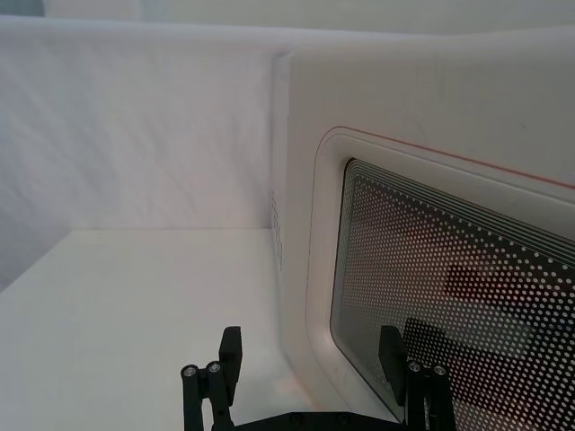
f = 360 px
Identify whichever of the surface at (115, 65) and the surface at (234, 179) lies farther from the camera. The surface at (234, 179)
What's the additional depth of the surface at (404, 24) compared with the surface at (292, 94)? 0.37 m
Looking at this photo, what's the depth of the surface at (304, 109)? 0.22 m
Q: distance between the surface at (298, 371) and the surface at (115, 65)? 0.43 m
From where this photo was taken, how far away is the surface at (149, 338)? 0.34 m
please estimate depth for the surface at (298, 371) 0.30 m
Estimate the distance that separates the surface at (149, 338) and the surface at (304, 109). 0.26 m
